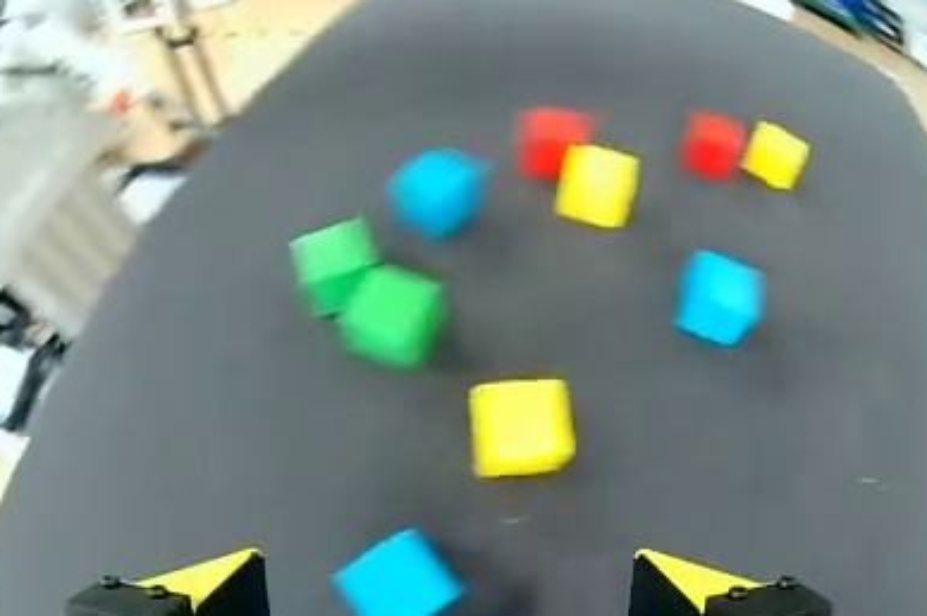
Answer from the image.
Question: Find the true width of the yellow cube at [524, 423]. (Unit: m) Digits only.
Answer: 0.037

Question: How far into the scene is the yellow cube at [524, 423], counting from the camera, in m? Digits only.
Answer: 0.188

